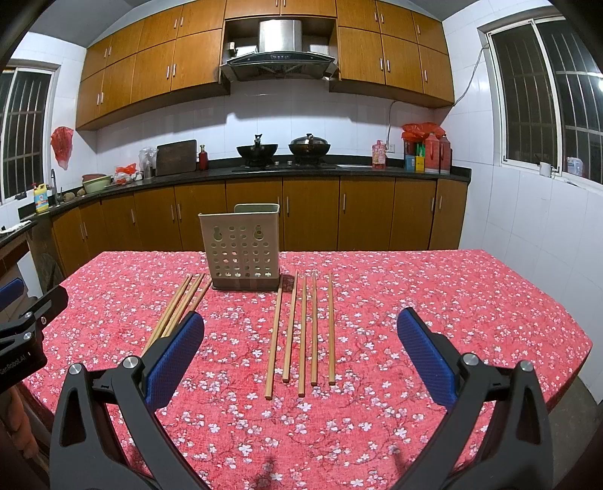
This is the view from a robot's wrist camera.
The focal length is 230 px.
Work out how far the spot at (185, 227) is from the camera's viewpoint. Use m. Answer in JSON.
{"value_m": 1.519}
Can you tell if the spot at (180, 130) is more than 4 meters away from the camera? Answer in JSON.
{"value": false}
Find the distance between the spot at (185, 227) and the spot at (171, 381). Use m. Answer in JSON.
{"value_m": 1.655}
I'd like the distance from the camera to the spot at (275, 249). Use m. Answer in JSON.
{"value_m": 0.386}
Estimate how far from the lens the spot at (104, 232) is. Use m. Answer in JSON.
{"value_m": 1.419}
